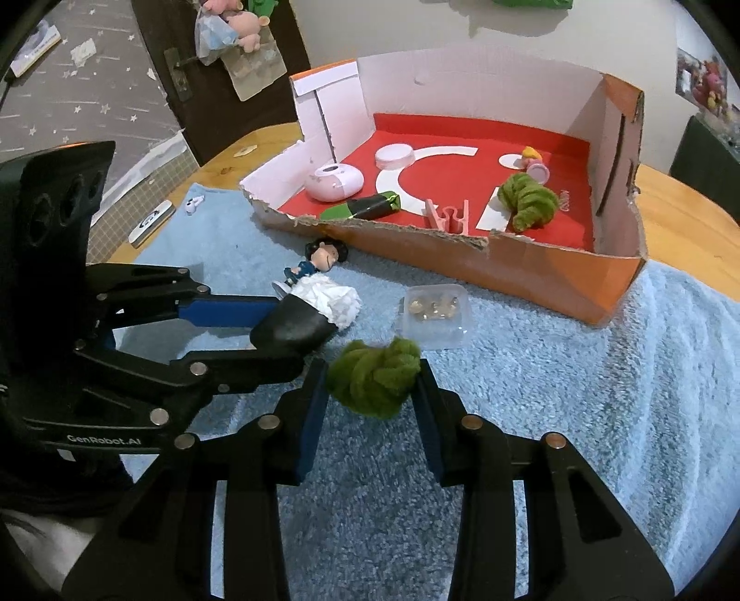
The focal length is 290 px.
- camera-to-point (x=383, y=292) distance: 6.6 inches.
- farther from lens, the white lid at (x=394, y=156) or the green-black packet at (x=366, y=208): The white lid.
- range to the dark-haired figurine at (x=322, y=259): 7.1 inches.
- the pink oval case at (x=333, y=183) depth: 8.4 inches.
- measured distance the green-black packet at (x=366, y=208) to the small doll at (x=534, y=164): 5.7 inches.
- 3D distance between the dark-haired figurine at (x=322, y=259) and point (x=561, y=269): 5.4 inches.
- distance camera to the pink clip at (x=449, y=215): 6.9 inches.
- distant one of point (x=255, y=383), the small doll at (x=534, y=164): The small doll at (x=534, y=164).
